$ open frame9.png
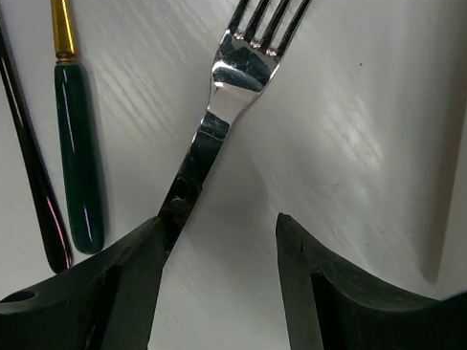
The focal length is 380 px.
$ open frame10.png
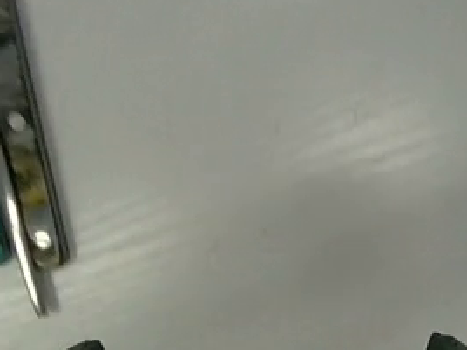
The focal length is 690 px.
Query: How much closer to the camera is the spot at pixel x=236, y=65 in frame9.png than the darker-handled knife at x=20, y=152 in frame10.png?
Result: 125 millimetres.
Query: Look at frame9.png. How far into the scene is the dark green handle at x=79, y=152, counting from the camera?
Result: About 153 millimetres.
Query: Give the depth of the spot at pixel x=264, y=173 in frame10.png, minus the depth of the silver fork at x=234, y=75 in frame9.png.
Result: 117 millimetres.
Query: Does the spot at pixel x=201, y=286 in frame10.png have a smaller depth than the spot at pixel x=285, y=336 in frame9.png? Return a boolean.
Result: False
